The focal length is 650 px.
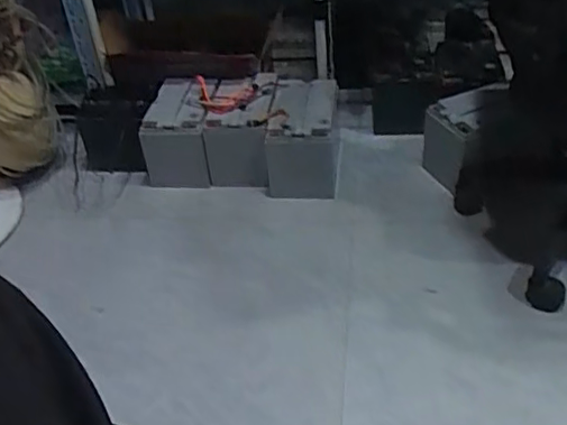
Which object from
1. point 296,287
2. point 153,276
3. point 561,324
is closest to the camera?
point 561,324

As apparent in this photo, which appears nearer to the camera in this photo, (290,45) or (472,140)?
(472,140)

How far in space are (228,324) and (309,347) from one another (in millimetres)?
182

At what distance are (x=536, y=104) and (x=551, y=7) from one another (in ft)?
0.552

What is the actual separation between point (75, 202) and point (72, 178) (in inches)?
2.69

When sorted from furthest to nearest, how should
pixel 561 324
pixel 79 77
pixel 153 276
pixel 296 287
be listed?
pixel 79 77 → pixel 153 276 → pixel 296 287 → pixel 561 324

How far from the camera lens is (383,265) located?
1.254 m

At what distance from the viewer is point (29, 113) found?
1543 millimetres

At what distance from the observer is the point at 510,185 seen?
127.3cm

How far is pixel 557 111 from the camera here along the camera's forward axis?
101.1 cm

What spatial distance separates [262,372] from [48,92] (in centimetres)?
102.7

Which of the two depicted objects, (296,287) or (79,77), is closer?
(296,287)

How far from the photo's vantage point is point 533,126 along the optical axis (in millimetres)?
1078

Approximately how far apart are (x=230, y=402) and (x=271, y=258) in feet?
1.091

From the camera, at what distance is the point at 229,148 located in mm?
1486

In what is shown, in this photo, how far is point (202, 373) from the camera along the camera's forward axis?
3.869 feet

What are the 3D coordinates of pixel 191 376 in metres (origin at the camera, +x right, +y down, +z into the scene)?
(-0.168, 0.299, 1.176)

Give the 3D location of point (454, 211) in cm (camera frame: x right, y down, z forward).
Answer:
(36.4, -0.2, 139.1)

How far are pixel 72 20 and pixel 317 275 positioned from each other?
3.027ft

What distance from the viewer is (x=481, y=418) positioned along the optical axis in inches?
41.90

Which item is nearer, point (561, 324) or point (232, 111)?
point (561, 324)

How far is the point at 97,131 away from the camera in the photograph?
1.655 meters

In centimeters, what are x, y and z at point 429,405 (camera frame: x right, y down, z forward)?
(24.1, 32.0, 107.6)
